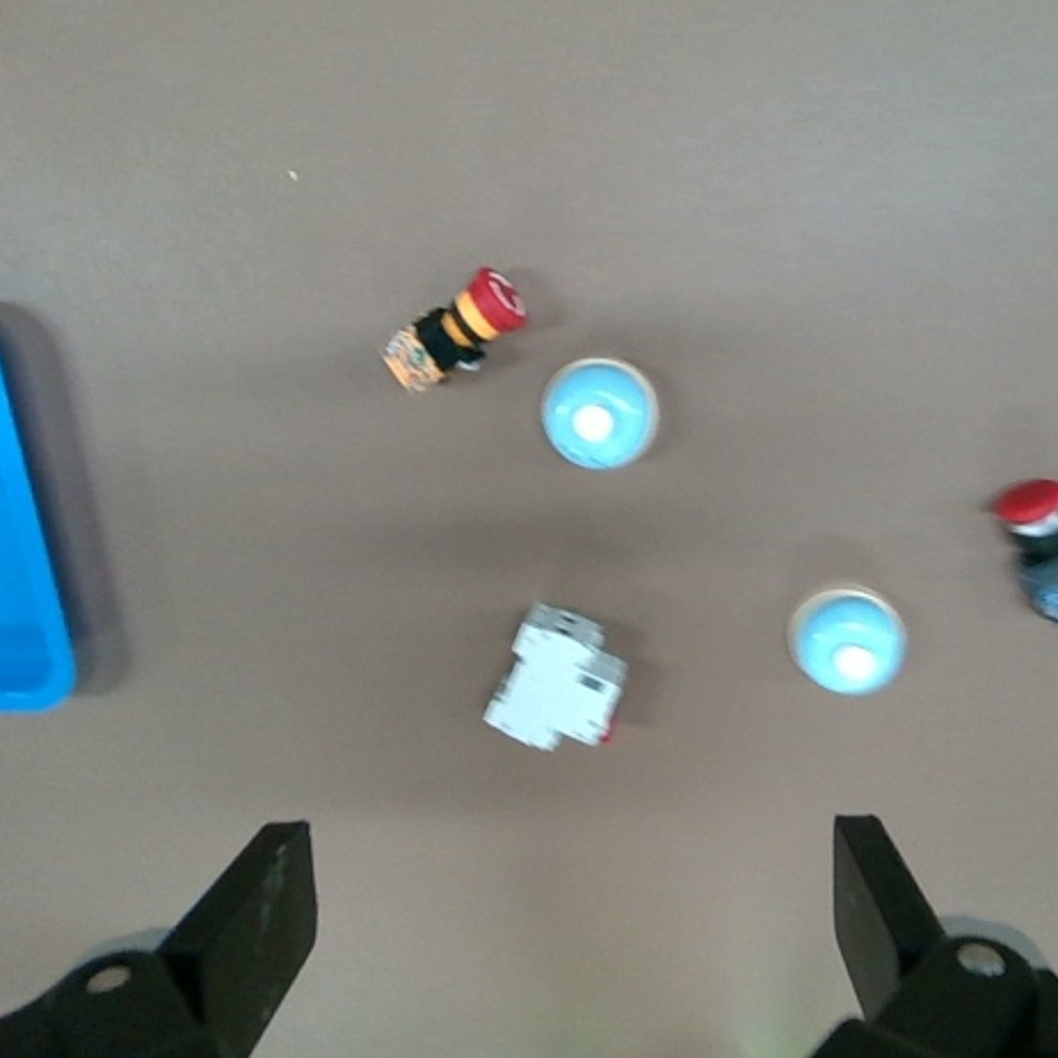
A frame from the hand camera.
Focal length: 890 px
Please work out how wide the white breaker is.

6.5cm

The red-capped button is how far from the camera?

48.2cm

